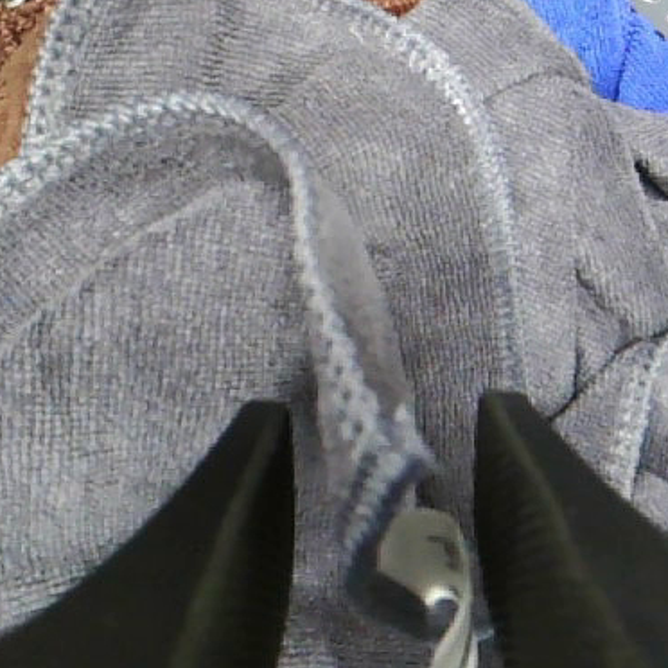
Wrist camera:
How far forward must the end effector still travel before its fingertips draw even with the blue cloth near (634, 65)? Approx. 13.0 centimeters.
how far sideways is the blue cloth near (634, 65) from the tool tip 7.0 centimeters to the right.
